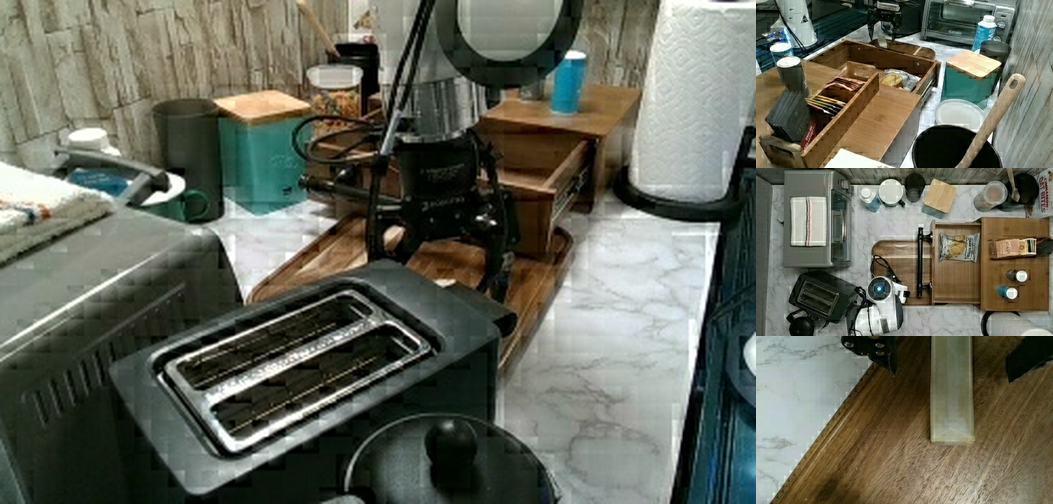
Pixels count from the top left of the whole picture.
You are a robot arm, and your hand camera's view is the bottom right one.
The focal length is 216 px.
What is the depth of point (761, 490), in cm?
21.7
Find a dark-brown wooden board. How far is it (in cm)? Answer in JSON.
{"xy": [896, 469], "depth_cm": 19.0}
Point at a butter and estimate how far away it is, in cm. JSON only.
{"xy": [951, 395], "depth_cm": 16.3}
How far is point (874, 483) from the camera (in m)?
0.190
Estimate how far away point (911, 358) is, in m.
0.207
